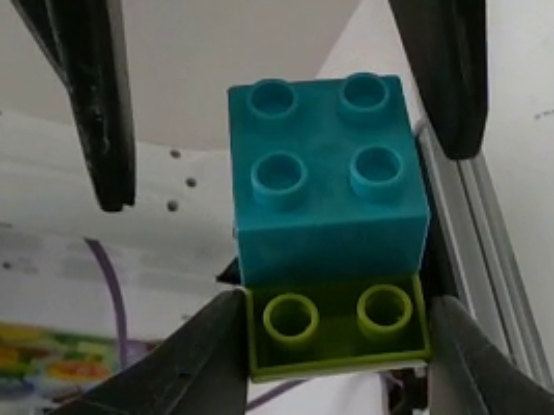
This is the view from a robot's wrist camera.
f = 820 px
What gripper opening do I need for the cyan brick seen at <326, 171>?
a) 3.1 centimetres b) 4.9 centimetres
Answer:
a) 3.1 centimetres
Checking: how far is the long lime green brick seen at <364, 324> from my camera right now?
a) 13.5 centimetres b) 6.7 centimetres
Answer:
a) 13.5 centimetres
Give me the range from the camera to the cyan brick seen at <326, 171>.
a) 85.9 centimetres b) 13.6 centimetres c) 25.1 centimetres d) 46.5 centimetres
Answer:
b) 13.6 centimetres
